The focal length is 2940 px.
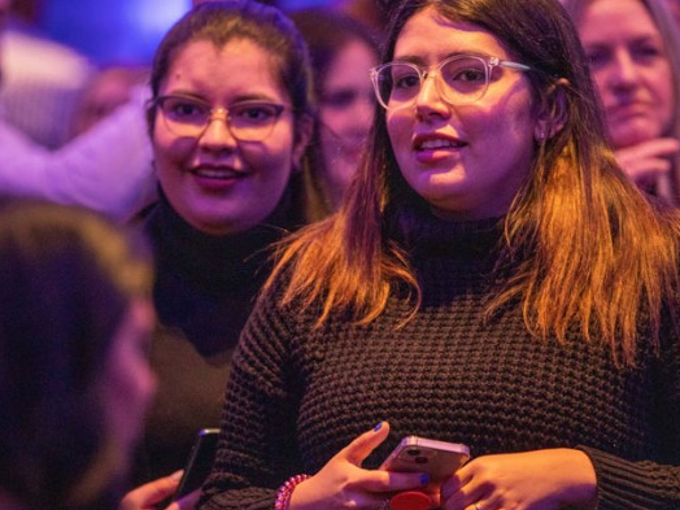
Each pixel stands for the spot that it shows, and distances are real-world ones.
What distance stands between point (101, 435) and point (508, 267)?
5.14ft

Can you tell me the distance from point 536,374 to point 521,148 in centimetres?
55

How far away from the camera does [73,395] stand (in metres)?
3.27

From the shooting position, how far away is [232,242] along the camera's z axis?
5635 millimetres

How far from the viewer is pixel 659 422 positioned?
182 inches

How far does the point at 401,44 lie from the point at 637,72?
1.67 meters

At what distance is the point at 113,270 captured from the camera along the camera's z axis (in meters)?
3.34

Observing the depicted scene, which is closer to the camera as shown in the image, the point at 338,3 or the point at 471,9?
the point at 471,9

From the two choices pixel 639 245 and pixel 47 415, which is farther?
pixel 639 245

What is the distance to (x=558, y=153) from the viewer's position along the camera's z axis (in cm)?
492

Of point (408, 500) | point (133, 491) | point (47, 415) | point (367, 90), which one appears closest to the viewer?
point (47, 415)

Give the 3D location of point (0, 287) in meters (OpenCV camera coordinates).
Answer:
(-0.37, 0.04, 3.24)

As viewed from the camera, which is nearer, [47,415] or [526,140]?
[47,415]

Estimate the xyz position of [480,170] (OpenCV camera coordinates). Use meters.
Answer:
(0.23, -0.14, 4.79)

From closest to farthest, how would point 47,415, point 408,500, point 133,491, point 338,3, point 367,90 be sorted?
point 47,415
point 408,500
point 133,491
point 367,90
point 338,3

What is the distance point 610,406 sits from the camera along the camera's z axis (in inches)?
175

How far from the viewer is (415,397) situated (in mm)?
4498

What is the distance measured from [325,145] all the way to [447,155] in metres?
1.33

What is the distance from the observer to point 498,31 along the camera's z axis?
4.84m

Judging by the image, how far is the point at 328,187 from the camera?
599 cm

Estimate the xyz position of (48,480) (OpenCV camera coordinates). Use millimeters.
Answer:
(-323, 250, 3262)

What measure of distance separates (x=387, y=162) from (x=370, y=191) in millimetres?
86

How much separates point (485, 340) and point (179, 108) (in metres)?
1.33
